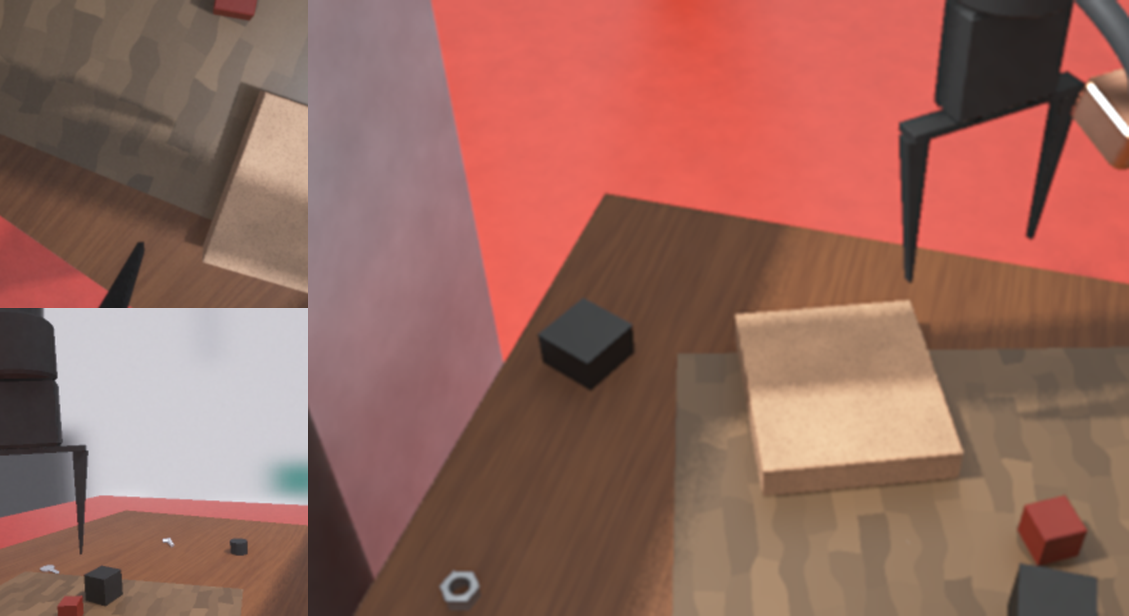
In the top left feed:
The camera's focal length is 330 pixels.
- Report the point-to-point distance between the box located at x=307, y=197 and the spot at x=59, y=7. Tell me briefly.
- Somewhere around 8.9 inches.
- Depth ordering question: the spot at x=48, y=244 in front of the box located at x=307, y=197 relative to the camera?
- no
- Please estimate how far the spot at x=70, y=28 lies from the spot at x=174, y=11. Tell me briefly.
- roughly 3.0 inches
- Distance of the spot at x=118, y=163 from the lens? Answer in a sentence.
- That's 10.9 inches.
